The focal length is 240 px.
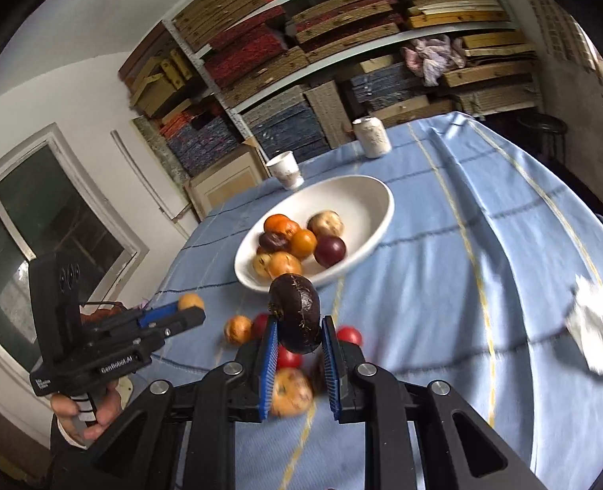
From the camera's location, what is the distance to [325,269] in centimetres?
29.8

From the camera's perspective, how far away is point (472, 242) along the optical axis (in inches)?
8.67

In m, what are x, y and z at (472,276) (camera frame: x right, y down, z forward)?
(0.165, 0.028, 0.193)

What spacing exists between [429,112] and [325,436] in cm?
145.3

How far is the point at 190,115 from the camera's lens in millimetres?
1463

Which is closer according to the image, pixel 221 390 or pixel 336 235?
pixel 221 390

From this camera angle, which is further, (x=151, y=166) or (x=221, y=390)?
(x=151, y=166)

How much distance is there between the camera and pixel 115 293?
3.510ft

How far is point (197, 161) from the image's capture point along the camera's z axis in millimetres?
1605

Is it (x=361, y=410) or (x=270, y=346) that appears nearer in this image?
(x=361, y=410)

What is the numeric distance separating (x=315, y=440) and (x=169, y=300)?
45.3 cm

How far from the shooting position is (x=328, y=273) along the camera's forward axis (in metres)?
0.247

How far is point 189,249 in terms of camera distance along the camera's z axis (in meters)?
0.638

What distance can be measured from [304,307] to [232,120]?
159.1 centimetres

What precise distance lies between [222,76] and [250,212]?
3.292 ft

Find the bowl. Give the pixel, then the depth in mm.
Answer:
[377, 197], 338 mm

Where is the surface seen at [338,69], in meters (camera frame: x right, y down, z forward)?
(0.214, -1.028, 1.144)

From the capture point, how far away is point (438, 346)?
16.6 cm
